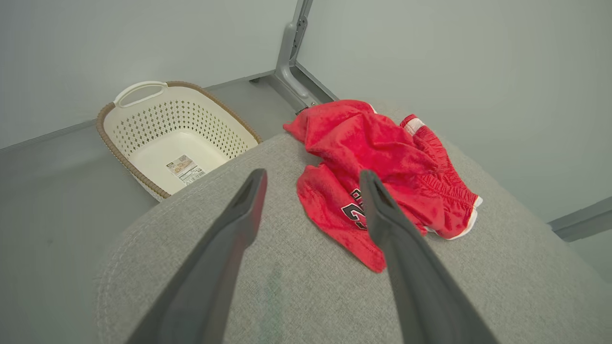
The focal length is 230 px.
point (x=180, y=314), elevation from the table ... 13.5 centimeters
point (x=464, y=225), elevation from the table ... 1.6 centimeters
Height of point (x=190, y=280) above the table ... 13.4 centimeters
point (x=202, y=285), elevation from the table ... 13.3 centimeters
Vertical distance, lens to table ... 20.4 centimeters
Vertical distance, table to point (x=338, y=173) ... 3.1 centimeters
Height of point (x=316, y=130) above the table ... 2.8 centimeters
